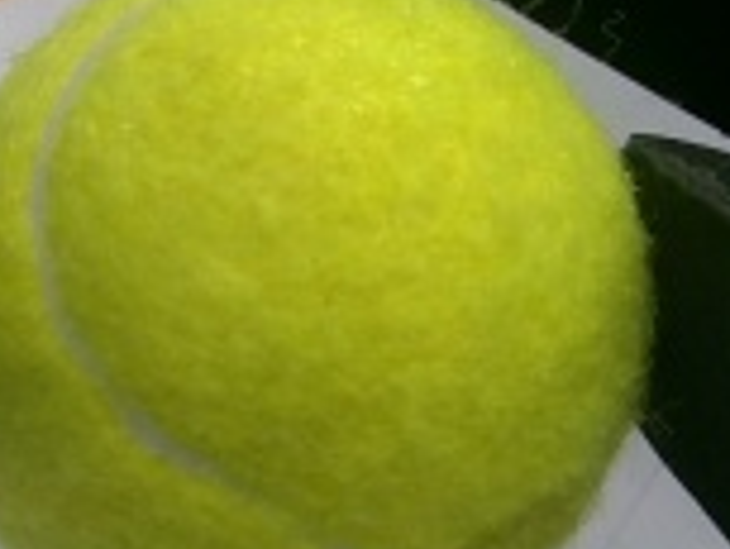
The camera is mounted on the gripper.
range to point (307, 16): 9 cm
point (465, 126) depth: 9 cm
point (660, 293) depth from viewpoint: 11 cm
